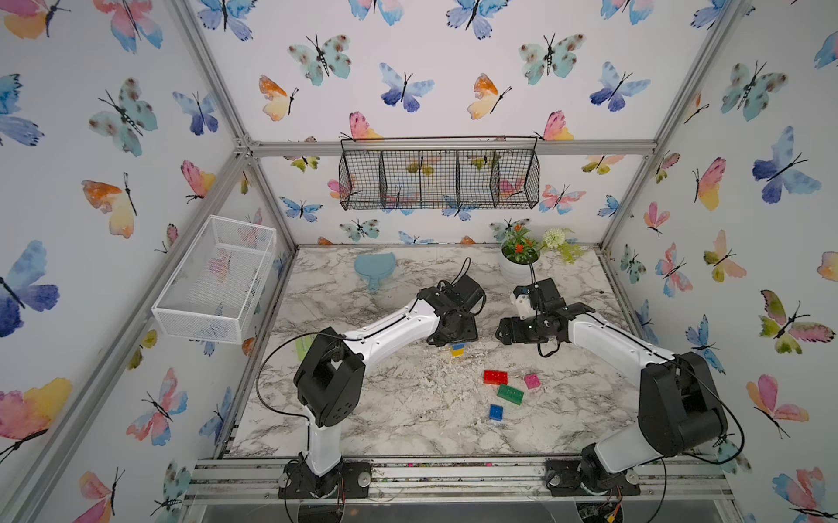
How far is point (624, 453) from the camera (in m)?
0.57
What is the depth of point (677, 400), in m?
0.45
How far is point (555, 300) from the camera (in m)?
0.72
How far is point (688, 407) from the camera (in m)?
0.45
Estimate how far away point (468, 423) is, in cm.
83.7
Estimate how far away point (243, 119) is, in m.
0.91
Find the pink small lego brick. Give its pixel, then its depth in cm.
(532, 381), 88.6 cm
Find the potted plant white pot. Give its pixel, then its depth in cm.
(520, 253), 101.6 cm
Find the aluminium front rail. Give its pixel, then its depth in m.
(710, 480), 0.763 m
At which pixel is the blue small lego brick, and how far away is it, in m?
(496, 412), 0.837 m
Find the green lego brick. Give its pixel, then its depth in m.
(513, 395), 0.864 m
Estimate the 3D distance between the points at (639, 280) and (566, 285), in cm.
22.5
